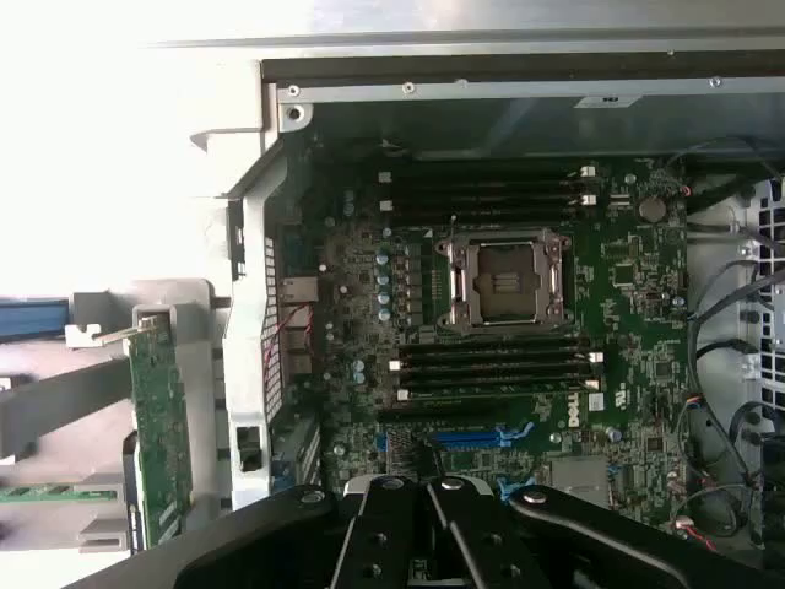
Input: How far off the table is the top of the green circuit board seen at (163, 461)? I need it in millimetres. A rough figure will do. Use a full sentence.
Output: Measured up from the table, the highest point of the green circuit board seen at (163, 461) is at 79 millimetres.
